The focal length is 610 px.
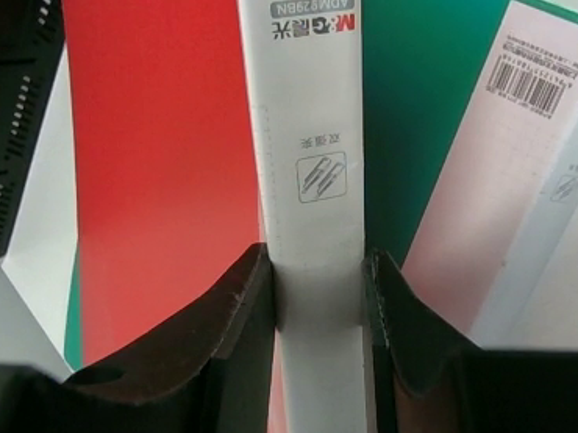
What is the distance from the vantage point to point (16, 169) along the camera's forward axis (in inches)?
15.47

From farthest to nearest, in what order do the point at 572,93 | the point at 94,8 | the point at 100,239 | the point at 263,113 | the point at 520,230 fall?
the point at 100,239 > the point at 94,8 > the point at 520,230 > the point at 572,93 > the point at 263,113

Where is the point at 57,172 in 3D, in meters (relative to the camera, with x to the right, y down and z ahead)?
(-0.141, -0.027, 0.384)

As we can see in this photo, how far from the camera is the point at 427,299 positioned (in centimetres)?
23.4

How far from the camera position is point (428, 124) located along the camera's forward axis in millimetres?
217

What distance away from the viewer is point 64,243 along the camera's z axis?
39.8cm

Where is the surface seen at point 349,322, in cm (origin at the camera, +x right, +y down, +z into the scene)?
(1.4, 2.4, 14.1)

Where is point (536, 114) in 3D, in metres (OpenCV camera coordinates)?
(0.080, -0.033, 0.189)

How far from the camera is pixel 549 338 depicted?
0.223m

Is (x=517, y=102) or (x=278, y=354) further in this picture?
(x=517, y=102)

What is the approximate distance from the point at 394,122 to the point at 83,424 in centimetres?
19.4

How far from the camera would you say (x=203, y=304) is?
10.5 cm

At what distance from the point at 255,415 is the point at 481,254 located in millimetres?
128

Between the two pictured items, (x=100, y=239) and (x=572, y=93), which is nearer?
(x=572, y=93)

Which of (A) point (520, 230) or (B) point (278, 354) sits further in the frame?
(A) point (520, 230)

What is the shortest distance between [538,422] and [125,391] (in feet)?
0.155

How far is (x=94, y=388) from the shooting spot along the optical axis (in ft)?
0.232

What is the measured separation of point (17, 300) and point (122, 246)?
0.202 metres

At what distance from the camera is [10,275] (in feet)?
1.484

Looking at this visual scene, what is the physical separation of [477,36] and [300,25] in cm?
11.3

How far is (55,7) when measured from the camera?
1.047 feet

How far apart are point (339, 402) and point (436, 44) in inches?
5.00

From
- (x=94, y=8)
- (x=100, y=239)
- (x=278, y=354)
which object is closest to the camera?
(x=278, y=354)
